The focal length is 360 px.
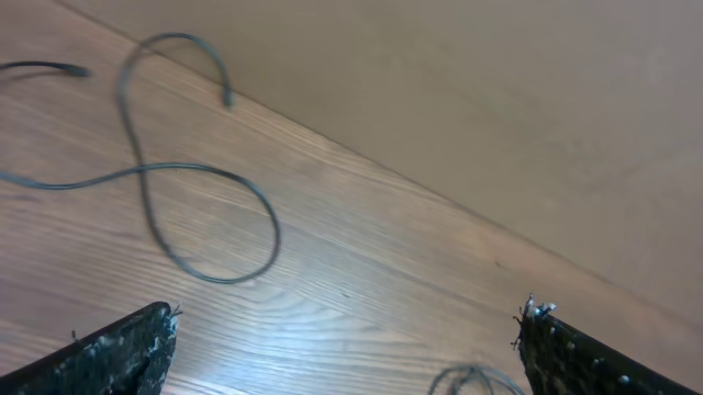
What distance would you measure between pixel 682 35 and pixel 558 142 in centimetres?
16.8

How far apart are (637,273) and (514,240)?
0.274 meters

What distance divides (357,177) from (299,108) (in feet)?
0.468

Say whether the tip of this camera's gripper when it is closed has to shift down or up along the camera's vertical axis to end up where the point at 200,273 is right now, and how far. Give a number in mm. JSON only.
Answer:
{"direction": "down", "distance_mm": 59}

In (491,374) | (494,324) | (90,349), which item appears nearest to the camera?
(90,349)

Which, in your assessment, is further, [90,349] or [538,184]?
[538,184]

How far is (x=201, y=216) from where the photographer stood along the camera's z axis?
0.459m

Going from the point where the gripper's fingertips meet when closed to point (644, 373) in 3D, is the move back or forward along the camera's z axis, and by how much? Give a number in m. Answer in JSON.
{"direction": "back", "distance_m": 0.034}

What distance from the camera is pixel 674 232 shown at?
57.8 centimetres

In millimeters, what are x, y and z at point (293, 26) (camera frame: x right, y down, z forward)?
(-71, -207, 430)

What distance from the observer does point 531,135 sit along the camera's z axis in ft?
1.584

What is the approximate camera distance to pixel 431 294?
563 millimetres

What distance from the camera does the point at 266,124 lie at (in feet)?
1.805

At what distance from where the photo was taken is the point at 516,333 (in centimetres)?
60.8

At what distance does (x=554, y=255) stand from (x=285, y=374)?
581mm

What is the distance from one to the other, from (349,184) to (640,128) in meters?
0.390

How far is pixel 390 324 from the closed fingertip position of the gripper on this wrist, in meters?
0.449

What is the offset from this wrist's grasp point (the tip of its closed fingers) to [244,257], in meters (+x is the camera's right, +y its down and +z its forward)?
(-0.139, 0.043, 0.368)

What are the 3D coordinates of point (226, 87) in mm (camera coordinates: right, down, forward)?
(-190, -168, 539)

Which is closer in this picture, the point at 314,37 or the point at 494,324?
the point at 314,37

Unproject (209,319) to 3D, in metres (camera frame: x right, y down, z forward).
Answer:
(-0.169, 0.144, 0.419)

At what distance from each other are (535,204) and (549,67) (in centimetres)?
28.1

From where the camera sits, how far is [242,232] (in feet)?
1.555

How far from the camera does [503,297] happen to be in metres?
0.625

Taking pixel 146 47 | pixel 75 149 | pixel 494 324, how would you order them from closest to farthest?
pixel 75 149
pixel 146 47
pixel 494 324

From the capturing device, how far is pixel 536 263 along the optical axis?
0.693 m

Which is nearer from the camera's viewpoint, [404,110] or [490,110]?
[490,110]
